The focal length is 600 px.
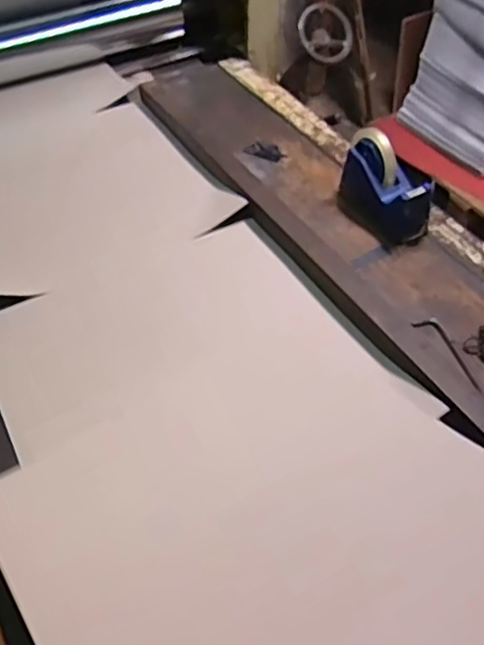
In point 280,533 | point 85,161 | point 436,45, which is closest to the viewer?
point 280,533

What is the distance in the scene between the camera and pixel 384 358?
0.752m

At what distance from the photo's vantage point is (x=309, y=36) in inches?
50.55

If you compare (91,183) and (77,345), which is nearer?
(77,345)

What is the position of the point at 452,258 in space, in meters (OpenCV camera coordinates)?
(0.313, -0.094, 0.903)

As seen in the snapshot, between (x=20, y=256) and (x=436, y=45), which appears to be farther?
(x=436, y=45)

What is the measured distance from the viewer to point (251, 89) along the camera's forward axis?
1284mm

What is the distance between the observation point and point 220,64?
1.367 metres

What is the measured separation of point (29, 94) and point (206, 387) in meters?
0.838

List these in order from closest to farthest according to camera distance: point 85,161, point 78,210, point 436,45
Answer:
1. point 78,210
2. point 85,161
3. point 436,45

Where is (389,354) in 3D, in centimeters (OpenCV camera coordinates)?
(18.3, 4.1, 74.7)

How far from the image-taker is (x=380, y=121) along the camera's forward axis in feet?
8.579

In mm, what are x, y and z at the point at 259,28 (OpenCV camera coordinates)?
(38, -632, 1325)

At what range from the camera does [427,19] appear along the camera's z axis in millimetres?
2362

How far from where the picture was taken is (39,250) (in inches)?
35.43

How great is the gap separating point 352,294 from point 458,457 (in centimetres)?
26.4

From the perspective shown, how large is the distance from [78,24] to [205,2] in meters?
0.304

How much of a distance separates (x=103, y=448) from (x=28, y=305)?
225 millimetres

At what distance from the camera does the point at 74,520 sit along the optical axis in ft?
2.495

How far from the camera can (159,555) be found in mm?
757

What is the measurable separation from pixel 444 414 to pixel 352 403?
10.2 cm

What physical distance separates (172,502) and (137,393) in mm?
152

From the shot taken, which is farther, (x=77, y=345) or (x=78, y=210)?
(x=78, y=210)
